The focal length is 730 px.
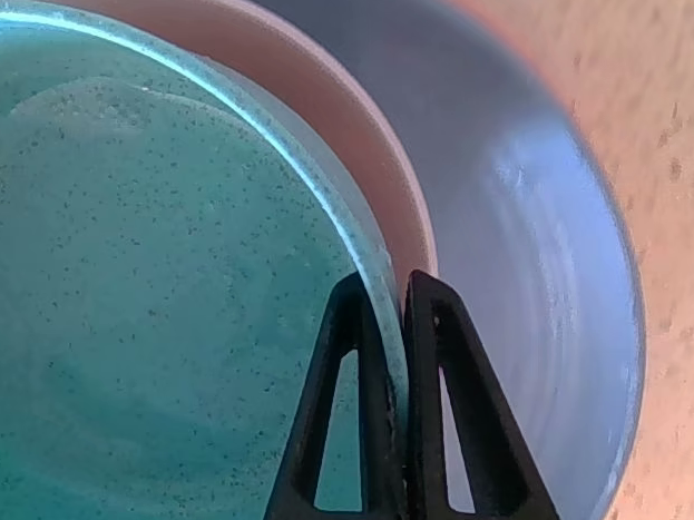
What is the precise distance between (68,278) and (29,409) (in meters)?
0.036

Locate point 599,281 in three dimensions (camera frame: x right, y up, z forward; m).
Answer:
(0.064, -0.006, 0.186)

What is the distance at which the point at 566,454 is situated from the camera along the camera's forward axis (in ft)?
0.627

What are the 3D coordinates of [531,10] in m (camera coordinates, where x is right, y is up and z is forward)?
(0.047, 0.064, 0.194)

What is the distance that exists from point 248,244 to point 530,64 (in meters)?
0.090

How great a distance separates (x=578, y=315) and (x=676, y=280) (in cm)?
4.2

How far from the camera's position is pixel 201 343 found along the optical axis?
17.6cm

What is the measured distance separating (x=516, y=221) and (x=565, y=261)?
0.054 feet

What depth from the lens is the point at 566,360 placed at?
19.5cm

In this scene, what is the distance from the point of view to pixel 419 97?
0.614ft

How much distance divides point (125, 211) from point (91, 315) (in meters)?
0.029

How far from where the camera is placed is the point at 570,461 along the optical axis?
19.0cm

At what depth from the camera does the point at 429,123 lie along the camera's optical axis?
189 millimetres

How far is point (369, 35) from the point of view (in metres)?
0.180

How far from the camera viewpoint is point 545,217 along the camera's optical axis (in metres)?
0.191

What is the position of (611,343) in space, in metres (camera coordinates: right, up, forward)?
(0.067, -0.021, 0.185)

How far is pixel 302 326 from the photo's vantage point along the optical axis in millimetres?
168
